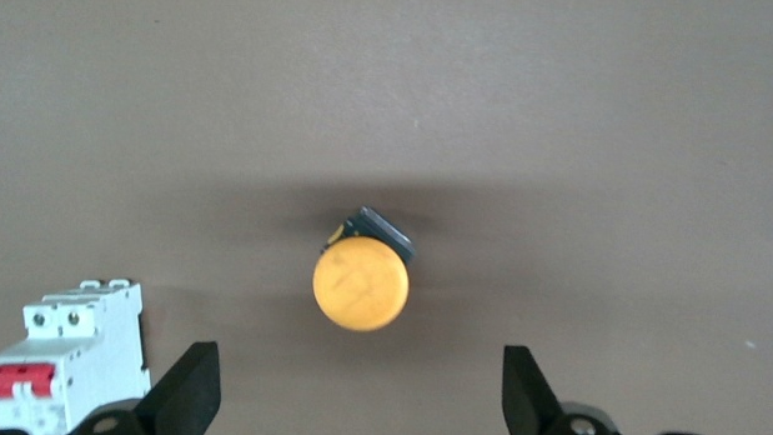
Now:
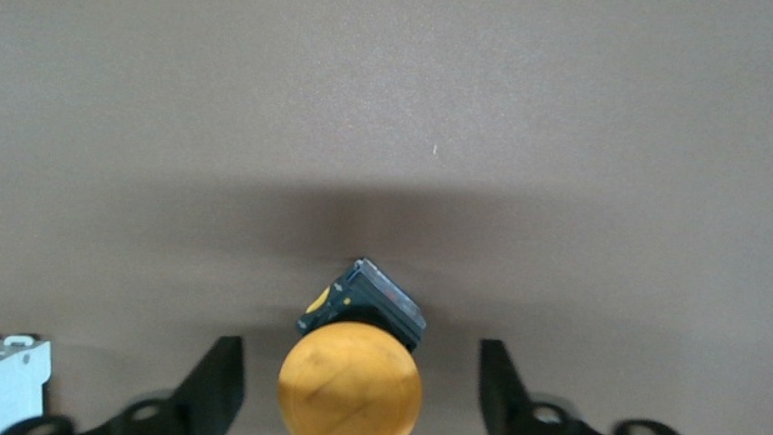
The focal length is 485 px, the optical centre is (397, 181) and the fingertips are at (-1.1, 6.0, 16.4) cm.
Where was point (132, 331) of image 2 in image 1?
[200, 275]
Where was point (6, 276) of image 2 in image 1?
[104, 238]
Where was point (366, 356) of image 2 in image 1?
[370, 257]
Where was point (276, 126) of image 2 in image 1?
[296, 114]
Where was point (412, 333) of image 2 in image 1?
[405, 254]
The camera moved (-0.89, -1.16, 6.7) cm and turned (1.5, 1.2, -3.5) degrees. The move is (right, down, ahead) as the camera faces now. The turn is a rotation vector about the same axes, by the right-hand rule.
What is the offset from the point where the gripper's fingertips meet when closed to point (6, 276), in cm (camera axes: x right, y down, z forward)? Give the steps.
In image 1: (104, 238)
Lens distortion: small
Without the rotation = (104, 238) rotated by (-1.5, -1.2, 3.5) degrees = (86, 233)
Parallax in x = 86 - 6 = 80 px
Pixels from centre = 86 - 397 = -311 px
Depth = (focal length * move right - pixels from centre * move ahead) / parallax = (485 * (-0.89) - (-311) * 6.7) / 80 = (-431.65 - (-2083.7)) / 80 = 1652.05 / 80 = 20.7 cm
Right of the camera: about -16.9 cm
Down from the camera: about 4.1 cm
From the fingertips = (right, down, depth) - fingertips = (-16.9, 4.1, 20.7) - (-1.1, 6.0, 16.4) = (-15.8, -1.9, 4.3) cm
Between the fingers? no
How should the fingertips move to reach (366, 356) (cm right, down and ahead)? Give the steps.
In image 1: (370, 257)
Lens distortion: small
Without the rotation = (370, 257) rotated by (-1.5, -1.2, 3.5) degrees = (355, 268)
Parallax in y = 268 - 356 = -88 px
Pixels from centre = 268 - 181 = 87 px
Depth = (focal length * move down - pixels from centre * move ahead) / parallax = (485 * (-1.16) - 87 * 6.7) / (-88) = (-562.6 - 582.9) / (-88) = -1145.5 / (-88) = 13.0 cm
Right of the camera = (x - centre x) * depth / focal length = (366 - 397) * 13.0 / 485 = -0.8 cm
Down from the camera = (y - centre y) * depth / focal length = (356 - 181) * 13.0 / 485 = 4.7 cm
From the fingertips = (right, down, depth) - fingertips = (-0.8, 4.7, 13.0) - (-1.1, 6.0, 16.4) = (0.3, -1.3, -3.4) cm
Between the fingers? maybe
